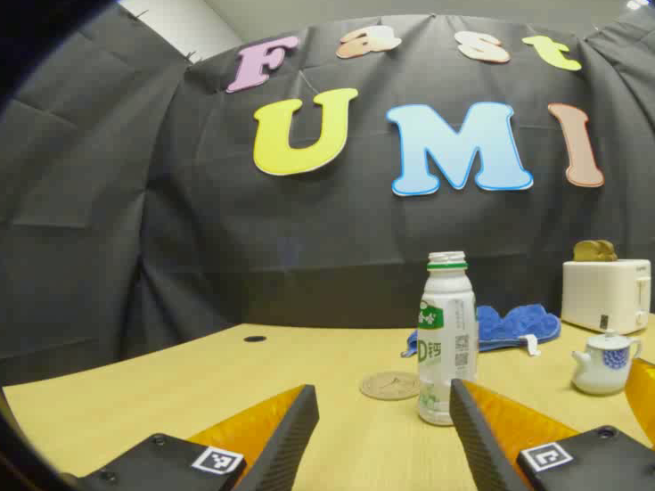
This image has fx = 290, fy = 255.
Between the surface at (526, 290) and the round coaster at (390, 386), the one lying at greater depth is the surface at (526, 290).
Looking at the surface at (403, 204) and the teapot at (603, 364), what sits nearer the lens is the teapot at (603, 364).
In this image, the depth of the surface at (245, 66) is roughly 0.96 m.
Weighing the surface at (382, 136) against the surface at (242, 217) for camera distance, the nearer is the surface at (382, 136).
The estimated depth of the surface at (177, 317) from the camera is 0.87 m.
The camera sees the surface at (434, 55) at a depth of 0.72 m.
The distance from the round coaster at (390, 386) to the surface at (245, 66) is 1.33 m.
